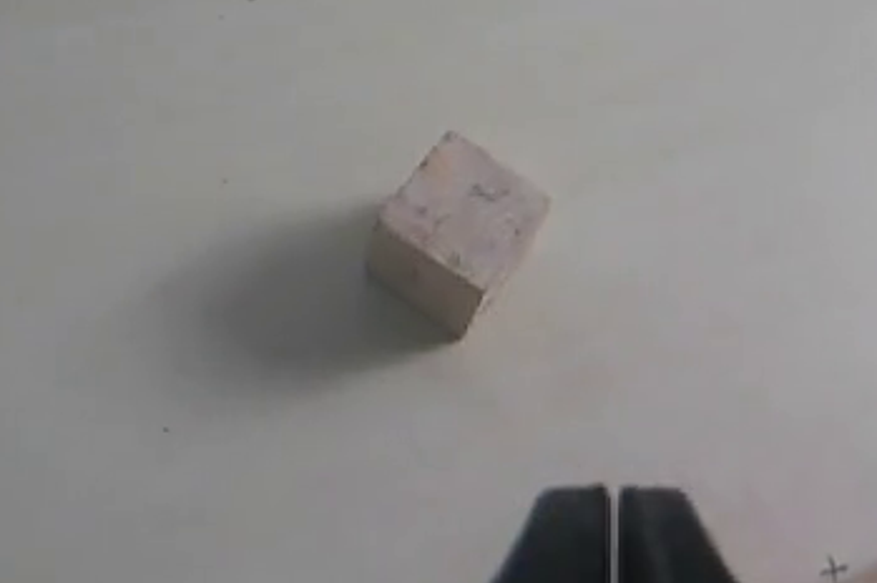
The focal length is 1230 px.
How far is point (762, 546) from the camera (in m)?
0.386
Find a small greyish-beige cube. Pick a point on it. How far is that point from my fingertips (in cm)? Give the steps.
Where the fingertips would meet: pixel (631, 579), depth ≈ 12.0 cm
Small greyish-beige cube: pixel (458, 224), depth ≈ 35.9 cm
Forward = object depth - fingertip depth = 35.9 - 12.0 = 23.9 cm
Right of the fingertips ≈ -4.7 cm
Down from the fingertips ≈ -3.9 cm
Distance = sqrt(forward^2 + right^2 + down^2) = sqrt(23.9^2 + (-4.7)^2 + (-3.9)^2) = 24.7 cm
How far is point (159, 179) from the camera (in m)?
0.380
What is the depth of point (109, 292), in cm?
36.2
